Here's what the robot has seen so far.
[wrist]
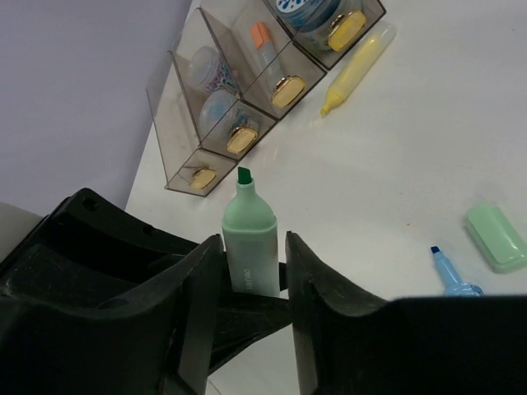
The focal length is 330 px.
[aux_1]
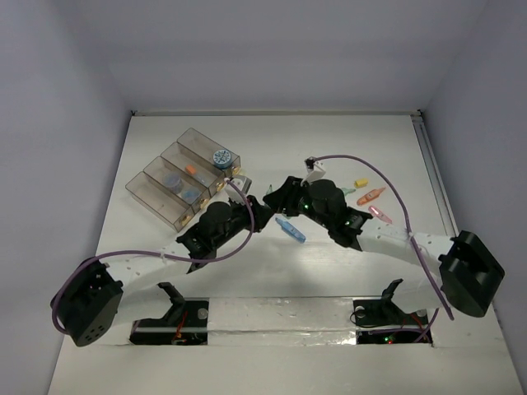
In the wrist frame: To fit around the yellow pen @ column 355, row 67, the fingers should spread 24 millimetres.
